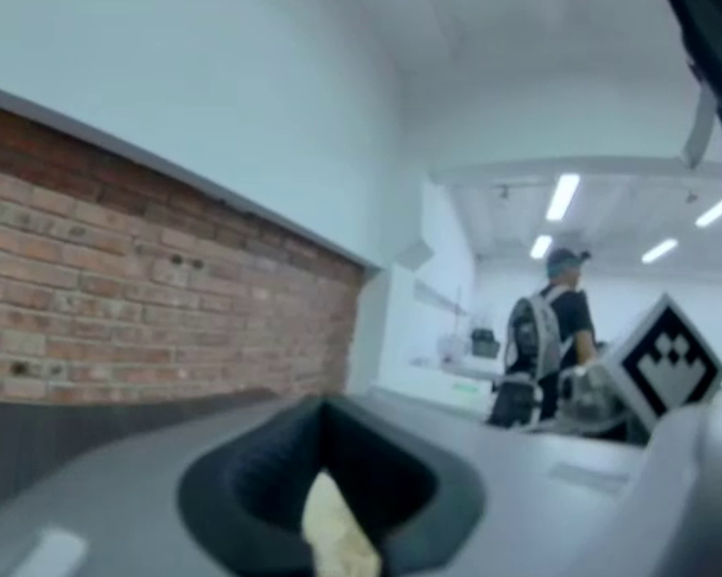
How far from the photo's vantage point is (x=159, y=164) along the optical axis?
0.464 m

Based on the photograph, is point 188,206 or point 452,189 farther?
point 452,189

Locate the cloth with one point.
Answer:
(343,562)

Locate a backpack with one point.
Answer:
(552, 343)

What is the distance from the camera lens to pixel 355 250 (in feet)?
3.992

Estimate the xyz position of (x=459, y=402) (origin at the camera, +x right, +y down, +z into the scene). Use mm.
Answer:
(481, 544, 1164)

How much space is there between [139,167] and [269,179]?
1.284 feet

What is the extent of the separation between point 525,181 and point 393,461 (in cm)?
381.2

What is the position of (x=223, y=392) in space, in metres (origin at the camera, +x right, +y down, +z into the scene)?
(-0.469, 0.376, 0.779)

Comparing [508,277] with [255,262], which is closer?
[255,262]

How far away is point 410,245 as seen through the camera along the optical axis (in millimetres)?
1458

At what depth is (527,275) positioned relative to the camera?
5.446 meters

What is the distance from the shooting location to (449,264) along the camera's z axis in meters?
3.262

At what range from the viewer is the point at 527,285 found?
17.774 feet

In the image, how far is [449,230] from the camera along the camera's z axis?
3209 millimetres

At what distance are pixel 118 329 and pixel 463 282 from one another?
4.440 meters

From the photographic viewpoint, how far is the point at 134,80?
327 millimetres

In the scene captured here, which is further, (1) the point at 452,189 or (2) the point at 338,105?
(1) the point at 452,189

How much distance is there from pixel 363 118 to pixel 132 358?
1487 mm
